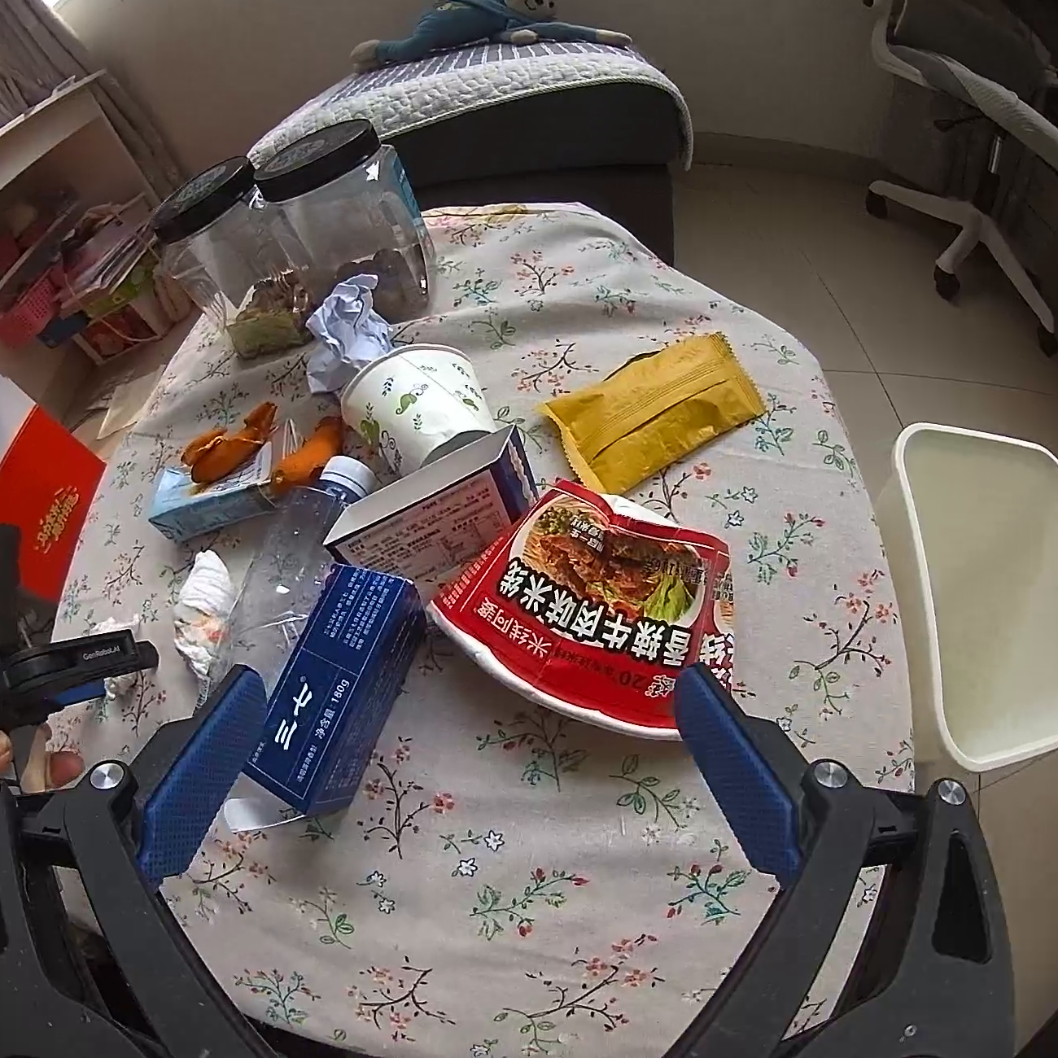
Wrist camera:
Which object lies further away from the lens, the paper cup or the red snack bag?
1) the paper cup 2) the red snack bag
1
Could you tell me the width of the paper cup?
1) 13.8cm 2) 3.7cm 3) 7.2cm 4) 26.5cm
3
